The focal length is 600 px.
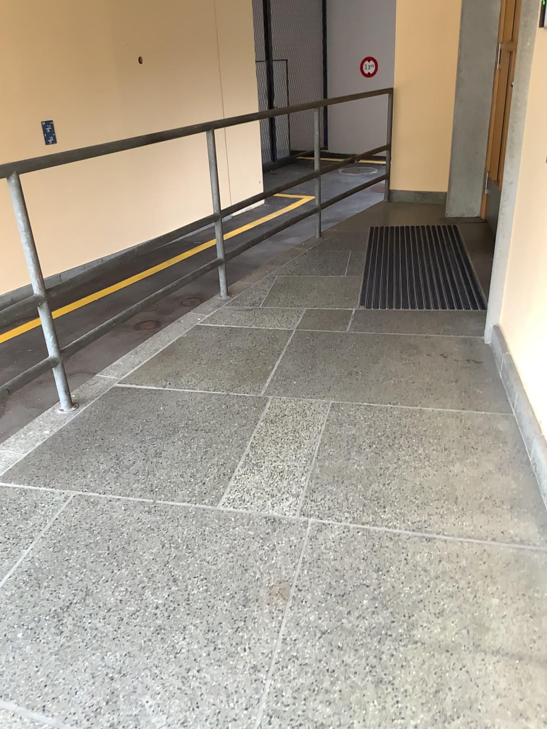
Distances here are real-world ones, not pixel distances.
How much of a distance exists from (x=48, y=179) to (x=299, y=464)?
4.43 feet

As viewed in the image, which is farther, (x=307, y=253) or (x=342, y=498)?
(x=307, y=253)

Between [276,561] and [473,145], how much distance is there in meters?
3.88

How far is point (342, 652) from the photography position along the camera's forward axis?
1352 millimetres

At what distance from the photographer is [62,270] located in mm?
2309

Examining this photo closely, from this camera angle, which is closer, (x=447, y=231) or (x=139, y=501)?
(x=139, y=501)

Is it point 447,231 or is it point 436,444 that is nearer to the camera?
point 436,444

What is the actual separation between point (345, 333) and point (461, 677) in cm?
184

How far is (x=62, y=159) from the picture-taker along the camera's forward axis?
2197 millimetres

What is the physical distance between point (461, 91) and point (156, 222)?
2.84 meters

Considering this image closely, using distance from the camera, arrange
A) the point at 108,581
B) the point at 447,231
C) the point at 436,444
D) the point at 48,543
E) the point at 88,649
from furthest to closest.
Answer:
the point at 447,231, the point at 436,444, the point at 48,543, the point at 108,581, the point at 88,649

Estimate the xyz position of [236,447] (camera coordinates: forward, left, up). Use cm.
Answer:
(211, 13, -32)

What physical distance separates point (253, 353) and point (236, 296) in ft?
2.54

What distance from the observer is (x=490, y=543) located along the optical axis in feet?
5.32

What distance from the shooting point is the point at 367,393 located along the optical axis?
7.85 feet

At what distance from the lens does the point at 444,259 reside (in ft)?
12.9

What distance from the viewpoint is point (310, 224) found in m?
4.57

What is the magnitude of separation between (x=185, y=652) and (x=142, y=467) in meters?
0.76

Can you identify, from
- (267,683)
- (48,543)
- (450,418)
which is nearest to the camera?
(267,683)

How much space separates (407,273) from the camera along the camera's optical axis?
12.1ft

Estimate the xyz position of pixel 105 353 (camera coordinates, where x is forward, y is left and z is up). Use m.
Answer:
(2.53, 0.70, 0.01)

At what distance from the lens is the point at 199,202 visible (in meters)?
3.12

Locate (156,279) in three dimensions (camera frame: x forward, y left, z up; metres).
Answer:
(2.84, 0.54, 0.36)
